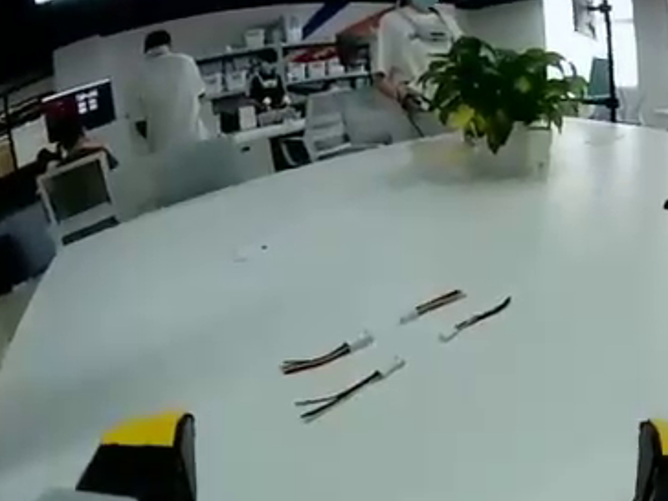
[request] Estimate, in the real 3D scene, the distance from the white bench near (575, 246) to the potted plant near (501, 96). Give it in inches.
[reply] 16.5 in
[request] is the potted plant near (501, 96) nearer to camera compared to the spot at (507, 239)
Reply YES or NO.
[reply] NO
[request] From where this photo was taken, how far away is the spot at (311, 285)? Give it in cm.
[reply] 50.2 cm
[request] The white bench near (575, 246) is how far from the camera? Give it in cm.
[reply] 45.3 cm
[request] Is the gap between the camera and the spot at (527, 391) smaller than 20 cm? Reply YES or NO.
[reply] NO
